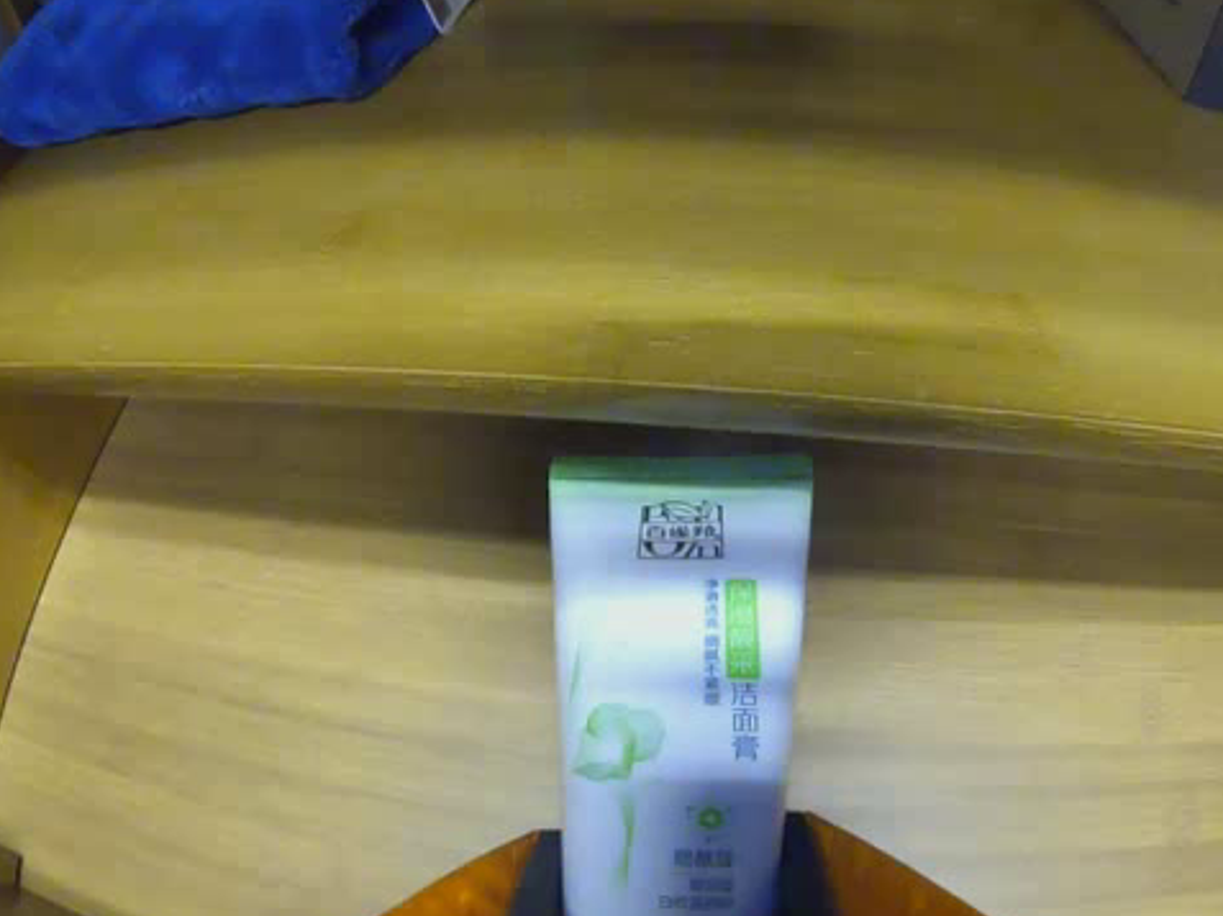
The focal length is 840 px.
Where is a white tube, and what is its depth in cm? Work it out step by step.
Position in the image: (678, 532)
Edges: (566, 787), (784, 784)
Size in the image = sqrt((784 - 566)^2 + (787 - 784)^2) = 218 px
Physical size: about 3.3 cm
Depth = focal length * physical size / size in the image = 840 * 3.3 / 218 = 12.7 cm
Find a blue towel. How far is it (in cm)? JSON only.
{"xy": [244, 11], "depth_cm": 17.5}
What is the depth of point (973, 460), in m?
0.295
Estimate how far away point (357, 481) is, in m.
0.296
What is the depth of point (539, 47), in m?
0.232
